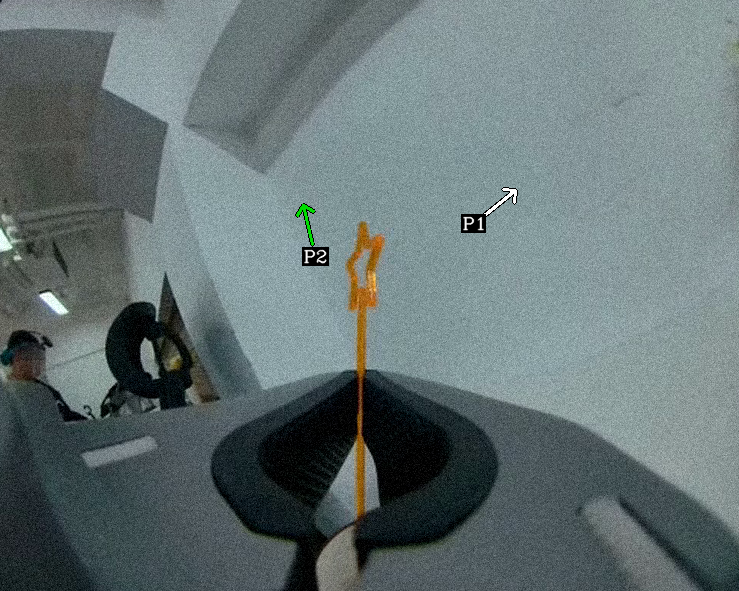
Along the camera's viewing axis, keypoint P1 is 24 cm out.
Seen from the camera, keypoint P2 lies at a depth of 42 cm.
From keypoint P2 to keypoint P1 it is 36 cm.
